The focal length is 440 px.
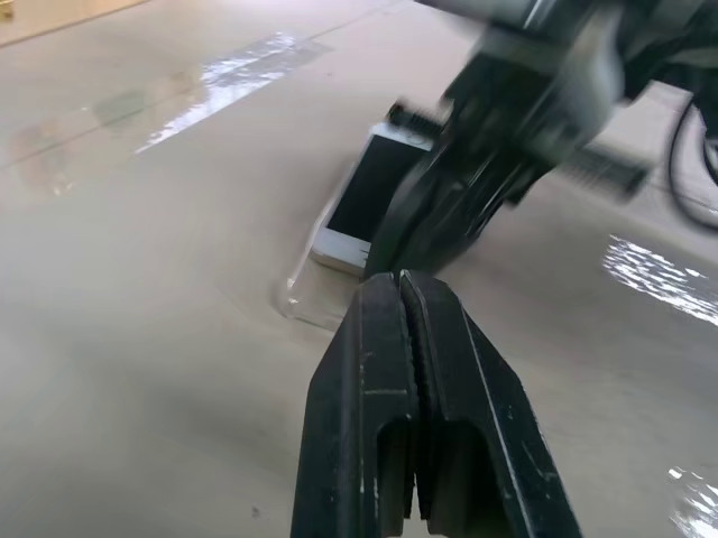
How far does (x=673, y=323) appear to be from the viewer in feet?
0.721

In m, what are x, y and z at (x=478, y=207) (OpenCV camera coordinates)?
(0.048, -0.025, 0.176)

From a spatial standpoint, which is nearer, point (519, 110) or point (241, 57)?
point (519, 110)

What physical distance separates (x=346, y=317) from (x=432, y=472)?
0.029m

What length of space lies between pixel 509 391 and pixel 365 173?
190 mm

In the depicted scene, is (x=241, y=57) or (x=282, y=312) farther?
(x=241, y=57)

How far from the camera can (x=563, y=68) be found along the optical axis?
14.4 cm

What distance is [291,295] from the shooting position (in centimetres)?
18.8

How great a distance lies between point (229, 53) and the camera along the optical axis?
360 mm

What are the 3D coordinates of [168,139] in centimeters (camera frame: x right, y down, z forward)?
(-11.4, -7.9, 26.3)

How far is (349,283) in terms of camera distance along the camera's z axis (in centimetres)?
19.7

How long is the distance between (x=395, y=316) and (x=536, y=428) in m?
0.027

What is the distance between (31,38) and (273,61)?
0.595 feet

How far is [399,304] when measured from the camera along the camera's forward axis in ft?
0.256

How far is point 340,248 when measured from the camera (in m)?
0.202

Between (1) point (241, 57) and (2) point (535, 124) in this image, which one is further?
(1) point (241, 57)

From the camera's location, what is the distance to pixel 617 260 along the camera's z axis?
0.801ft

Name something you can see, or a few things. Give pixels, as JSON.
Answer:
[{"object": "white smartphone", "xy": [366, 202]}, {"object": "clear plastic phone case", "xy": [300, 295]}]
